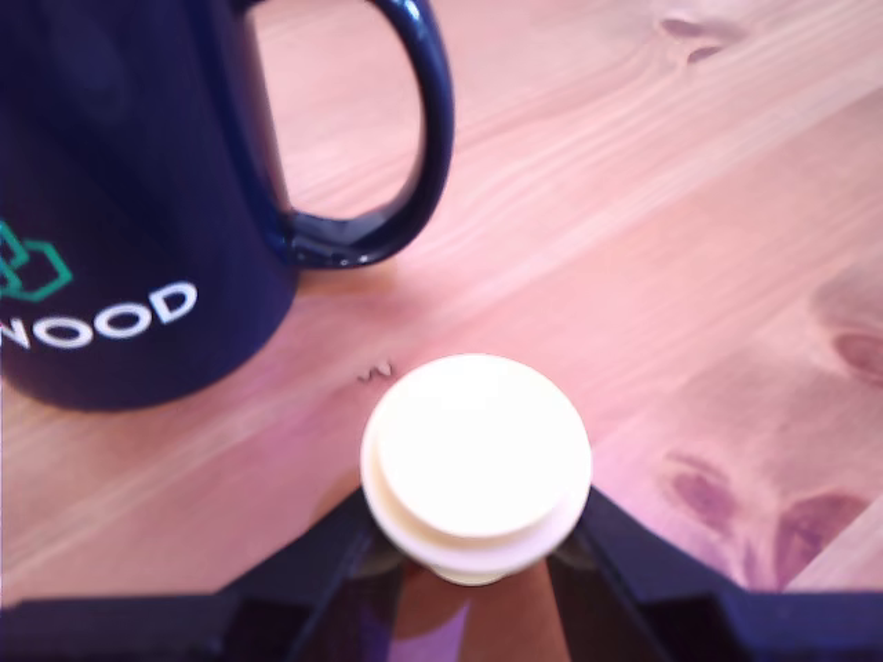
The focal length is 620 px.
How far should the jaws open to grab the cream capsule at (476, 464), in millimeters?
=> 37
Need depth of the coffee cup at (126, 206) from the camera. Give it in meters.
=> 0.10
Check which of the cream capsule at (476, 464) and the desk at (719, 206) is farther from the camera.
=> desk
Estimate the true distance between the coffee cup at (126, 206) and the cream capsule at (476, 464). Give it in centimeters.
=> 7
